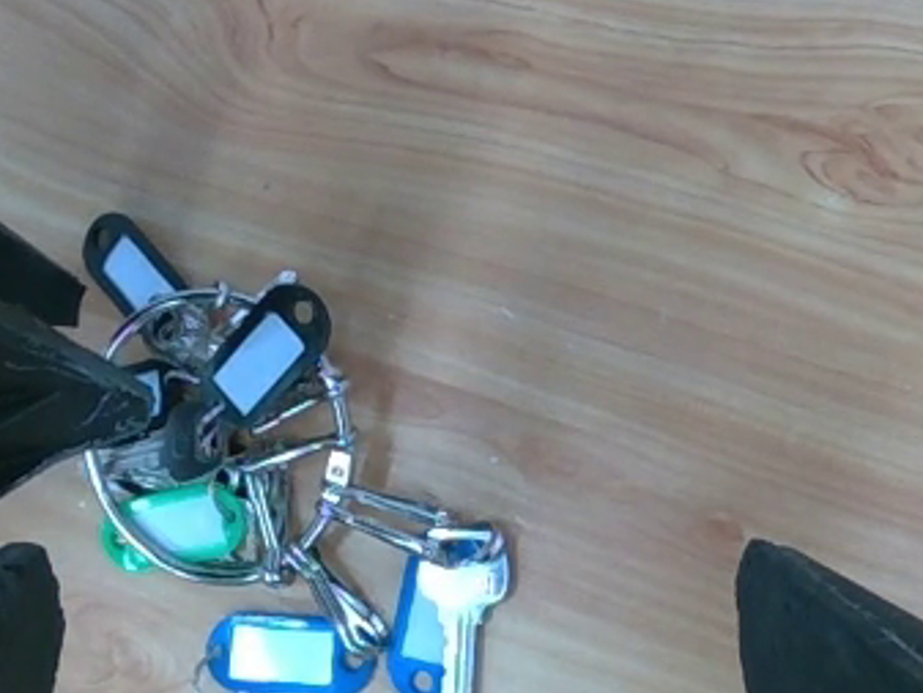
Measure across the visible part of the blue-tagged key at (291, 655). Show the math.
Real span ≈ 4.9 cm
Edge pixels: (206, 650), (373, 661)
Apparent span = sqrt((373 - 206)^2 + (661 - 650)^2) = 167 px
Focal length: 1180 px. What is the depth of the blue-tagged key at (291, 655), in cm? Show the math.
Depth = focal length * real span / apparent span = 1180 * 4.9 / 167 = 34.6 cm
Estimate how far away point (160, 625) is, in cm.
34.7
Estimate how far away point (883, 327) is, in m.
0.29
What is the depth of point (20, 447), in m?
0.28
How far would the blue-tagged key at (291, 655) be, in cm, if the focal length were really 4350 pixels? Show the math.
Depth = focal length * real span / apparent span = 4350 * 4.9 / 167 = 127.6 cm
